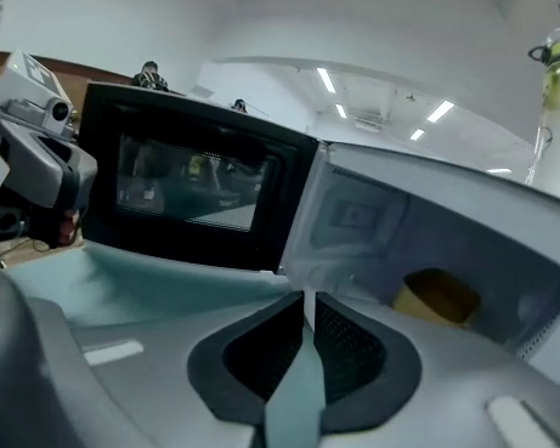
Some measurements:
From the lens, the spot at column 269, row 80 is about 354.7 centimetres away.
Comparing the spot at column 203, row 73 and the spot at column 210, row 276, the more distant object is the spot at column 203, row 73.
In this photo, of the spot at column 236, row 209 and the spot at column 439, row 63, the more distant one is the spot at column 439, row 63.
The image puts the spot at column 187, row 301 at a depth of 22.3 centimetres.
As far as I can tell, the spot at column 243, row 182 is 25.8 centimetres from the camera.
The estimated distance from the spot at column 236, row 209 to the spot at column 187, row 301 is 14.0 centimetres.
